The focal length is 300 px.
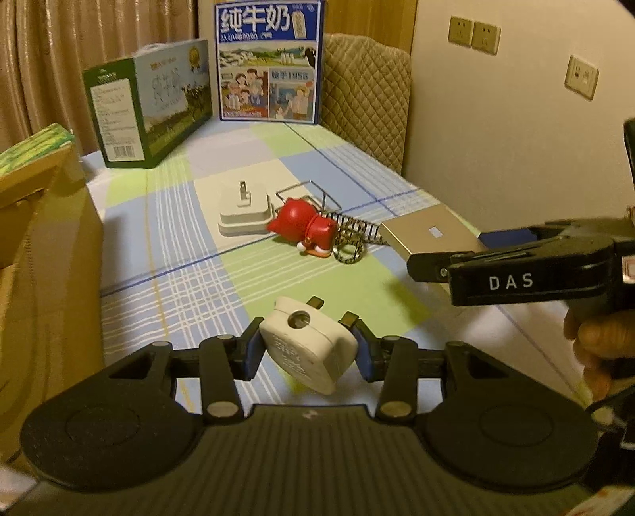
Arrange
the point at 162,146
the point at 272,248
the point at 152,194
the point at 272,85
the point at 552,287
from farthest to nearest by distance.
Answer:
the point at 272,85, the point at 162,146, the point at 152,194, the point at 272,248, the point at 552,287

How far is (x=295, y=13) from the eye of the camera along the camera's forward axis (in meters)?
0.432

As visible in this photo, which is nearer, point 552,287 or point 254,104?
point 552,287

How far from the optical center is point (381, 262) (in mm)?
311

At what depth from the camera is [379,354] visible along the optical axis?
10.4 centimetres

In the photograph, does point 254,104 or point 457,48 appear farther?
point 457,48

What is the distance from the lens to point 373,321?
0.256 m

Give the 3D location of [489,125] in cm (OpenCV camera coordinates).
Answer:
(51.3, -36.2, 68.1)

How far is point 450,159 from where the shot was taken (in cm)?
85.0

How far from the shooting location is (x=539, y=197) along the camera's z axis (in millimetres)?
621

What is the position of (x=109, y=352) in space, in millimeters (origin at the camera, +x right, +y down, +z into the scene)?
(-180, 90, 210)

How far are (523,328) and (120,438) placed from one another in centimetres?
33.3

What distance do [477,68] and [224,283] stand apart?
86.0cm

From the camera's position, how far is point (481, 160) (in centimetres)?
75.2

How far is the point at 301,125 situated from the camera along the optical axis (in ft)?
1.957

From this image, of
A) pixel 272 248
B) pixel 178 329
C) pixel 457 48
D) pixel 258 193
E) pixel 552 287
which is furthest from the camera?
pixel 457 48

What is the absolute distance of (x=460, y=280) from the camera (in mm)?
123

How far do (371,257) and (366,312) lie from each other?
0.074 meters

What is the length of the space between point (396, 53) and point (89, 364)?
3.116ft

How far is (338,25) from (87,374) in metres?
0.862

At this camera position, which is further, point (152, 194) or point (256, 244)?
point (152, 194)

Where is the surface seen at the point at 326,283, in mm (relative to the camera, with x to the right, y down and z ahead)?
(15, 31, 287)

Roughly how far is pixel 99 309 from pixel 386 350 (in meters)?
0.273
